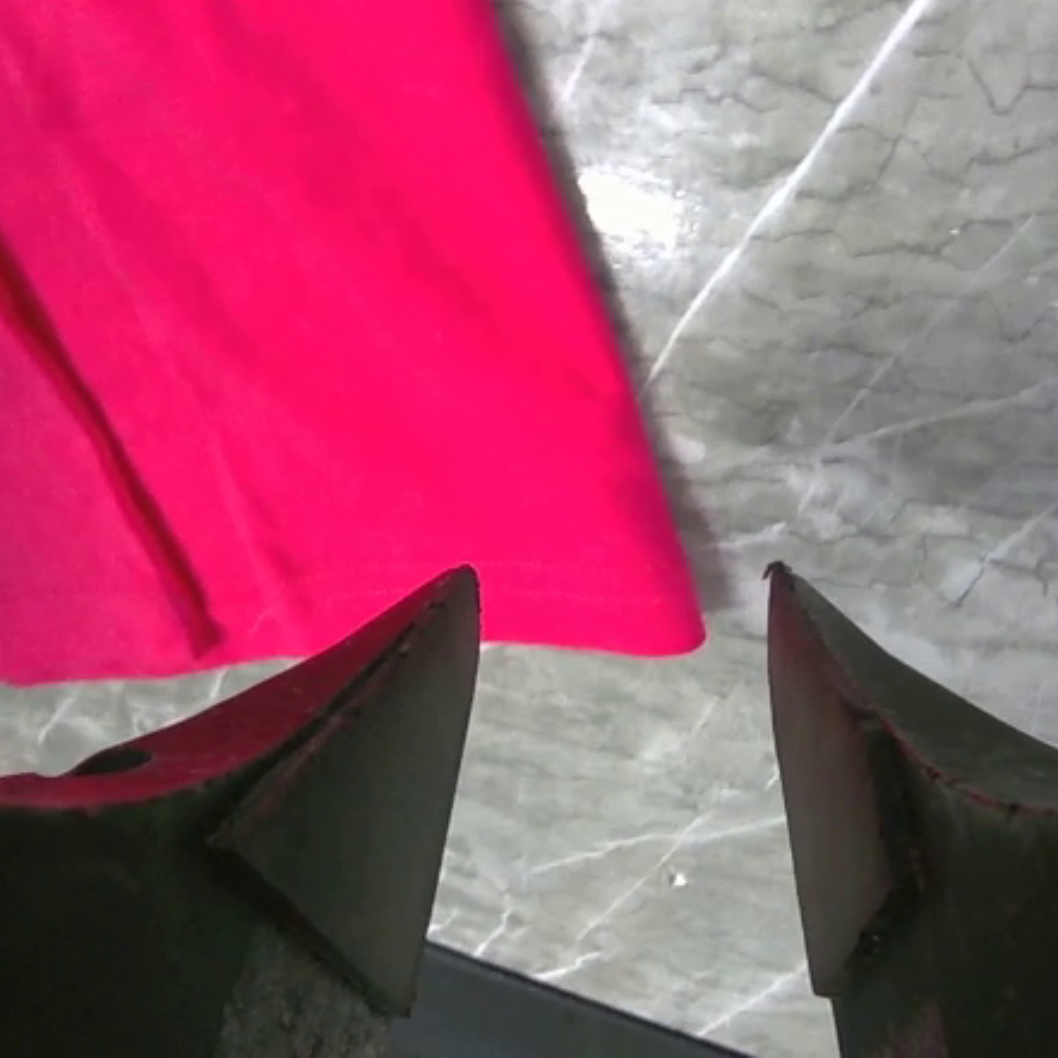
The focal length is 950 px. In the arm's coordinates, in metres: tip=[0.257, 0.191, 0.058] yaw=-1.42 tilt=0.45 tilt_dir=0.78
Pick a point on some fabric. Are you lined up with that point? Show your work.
Fabric: at (241, 349)
Going straight down, the gripper lands at: (693, 456)
Offset right in the picture ≈ -0.097 m
Offset up in the picture ≈ 0.016 m
Picture right, in the arm's axes = (cos(yaw), sin(yaw)) = (cos(-1.42), sin(-1.42)) = (0.150, -0.989)
Picture up, in the arm's axes = (-sin(yaw), cos(yaw)) = (0.989, 0.150)
Move = offset right × picture right + offset up × picture up = -0.097 × (0.150, -0.989) + 0.016 × (0.989, 0.150) = (0.001, 0.098) m
Goal = tip + move = (0.257, 0.191) + (0.001, 0.098) = (0.258, 0.289) m
Length of the move = √(0.001² + 0.098²) = 0.098 m
Lined up (within 0.02 m)? 0.098 ≥ 0.02, so no
